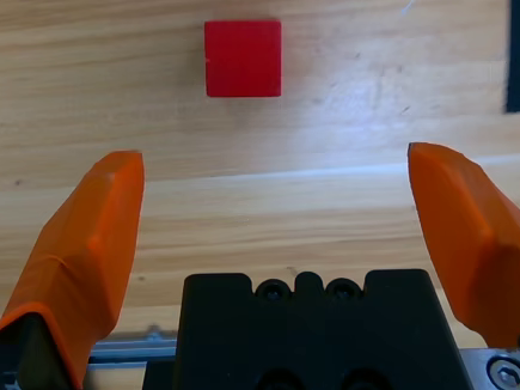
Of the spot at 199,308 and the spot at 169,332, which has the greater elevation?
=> the spot at 199,308
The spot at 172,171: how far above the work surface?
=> 0.000 m
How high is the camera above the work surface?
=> 0.290 m
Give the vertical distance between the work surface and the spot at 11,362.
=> 0.229 m
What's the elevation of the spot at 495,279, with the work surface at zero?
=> 0.200 m
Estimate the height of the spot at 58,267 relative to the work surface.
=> 0.208 m
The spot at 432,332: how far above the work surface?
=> 0.228 m
